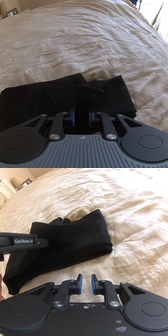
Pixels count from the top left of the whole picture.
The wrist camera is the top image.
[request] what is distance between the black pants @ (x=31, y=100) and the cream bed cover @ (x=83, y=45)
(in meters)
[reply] Approximately 0.262 meters.
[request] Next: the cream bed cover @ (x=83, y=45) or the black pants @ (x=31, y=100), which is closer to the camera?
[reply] That's the black pants.
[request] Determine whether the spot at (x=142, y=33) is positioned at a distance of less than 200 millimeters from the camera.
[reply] no
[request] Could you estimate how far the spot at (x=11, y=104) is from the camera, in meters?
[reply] 0.205 meters.
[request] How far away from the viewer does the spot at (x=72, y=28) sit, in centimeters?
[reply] About 41.7 centimeters from the camera.
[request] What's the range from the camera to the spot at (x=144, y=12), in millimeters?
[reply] Roughly 1209 millimeters from the viewpoint.
